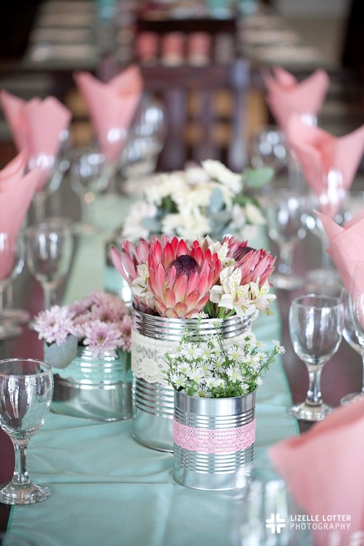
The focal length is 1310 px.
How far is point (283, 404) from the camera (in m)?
1.76
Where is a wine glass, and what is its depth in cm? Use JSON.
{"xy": [335, 211], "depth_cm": 231.4}
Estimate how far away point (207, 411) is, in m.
1.50
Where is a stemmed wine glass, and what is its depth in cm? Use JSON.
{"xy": [315, 346], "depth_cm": 169.8}
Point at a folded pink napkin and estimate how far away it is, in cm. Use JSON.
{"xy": [111, 107], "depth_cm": 294.5}
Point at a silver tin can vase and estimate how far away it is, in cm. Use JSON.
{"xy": [153, 364], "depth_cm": 159.0}
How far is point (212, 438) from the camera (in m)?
1.50
